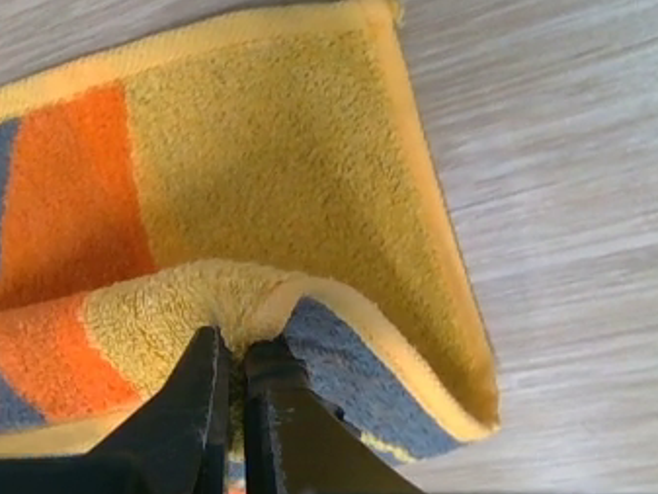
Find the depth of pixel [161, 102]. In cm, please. About 18.4 centimeters.
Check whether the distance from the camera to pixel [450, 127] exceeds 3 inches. Yes
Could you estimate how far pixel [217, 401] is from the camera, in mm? The depth is 104 millimeters.
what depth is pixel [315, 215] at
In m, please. Around 0.189 meters.
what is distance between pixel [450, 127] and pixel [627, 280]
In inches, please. The distance is about 2.2 inches.
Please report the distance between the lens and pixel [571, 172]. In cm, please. 17.9 centimeters from the camera.
